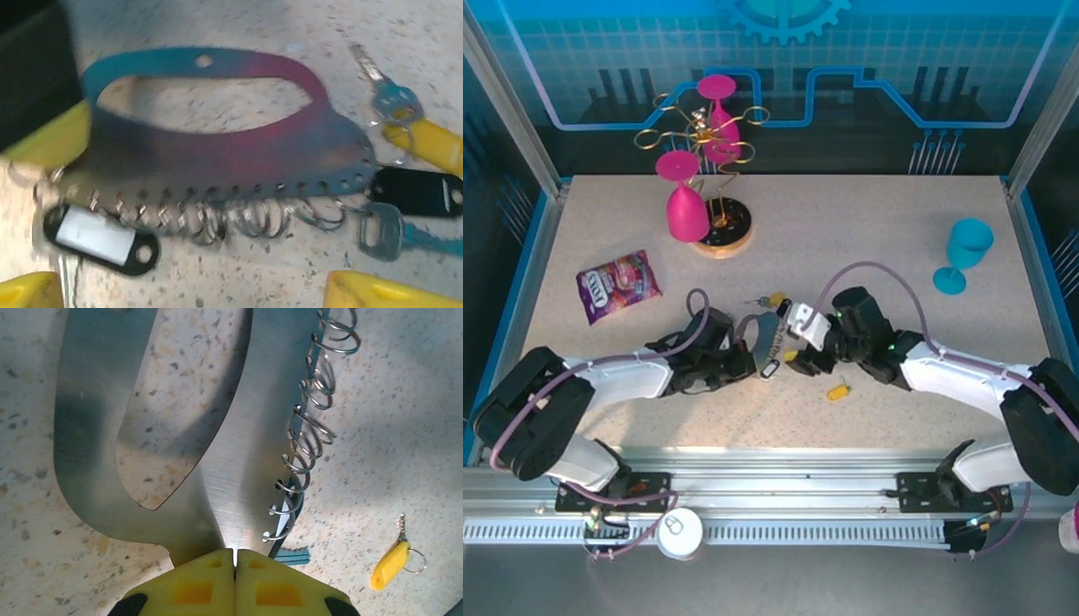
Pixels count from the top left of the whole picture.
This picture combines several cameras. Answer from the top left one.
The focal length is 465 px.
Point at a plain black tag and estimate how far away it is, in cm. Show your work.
Position in the image: (421, 190)
Opposite edges: (417, 215), (423, 171)
Apparent size = sqrt((423 - 417)**2 + (215 - 171)**2) = 44 px
Real size ~ 2.1 cm
Distance from the camera = focal length * real size / apparent size = 465 * 2.1 / 44 = 22.2 cm
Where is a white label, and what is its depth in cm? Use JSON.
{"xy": [96, 237], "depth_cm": 19.0}
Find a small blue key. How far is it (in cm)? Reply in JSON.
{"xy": [398, 237], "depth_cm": 20.5}
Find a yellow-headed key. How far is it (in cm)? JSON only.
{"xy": [430, 144], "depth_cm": 22.5}
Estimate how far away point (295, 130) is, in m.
0.22
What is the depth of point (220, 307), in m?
0.18
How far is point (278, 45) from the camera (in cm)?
24.7
